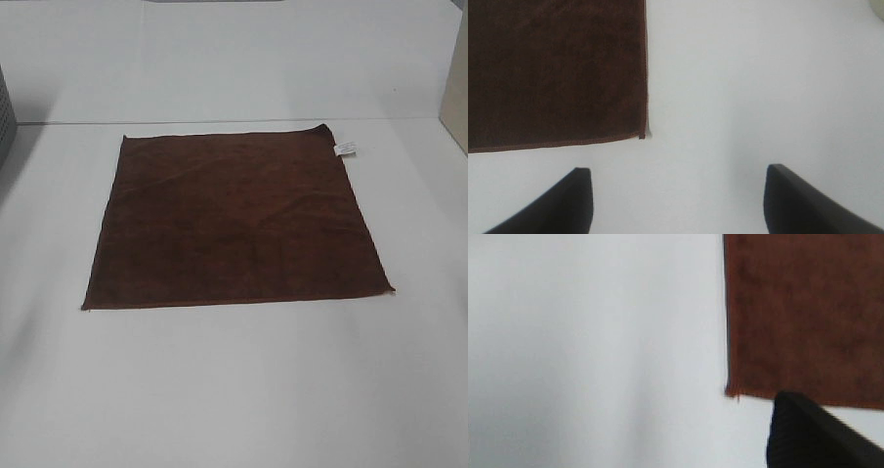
How far apart sideways are the gripper tips and the towel at <827, 243>, and in what direction?
=> Right: 6.2 in.
I need the approach-axis distance from the fingertips to the towel at <827, 243>.
=> 9.9 in.
